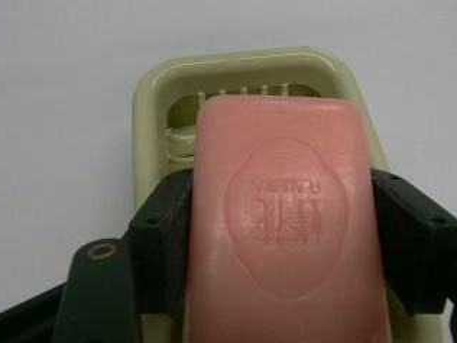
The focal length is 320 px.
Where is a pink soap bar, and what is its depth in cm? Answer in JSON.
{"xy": [285, 281], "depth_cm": 6.8}
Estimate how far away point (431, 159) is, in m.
0.145
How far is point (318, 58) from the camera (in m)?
0.124
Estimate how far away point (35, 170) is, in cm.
13.5
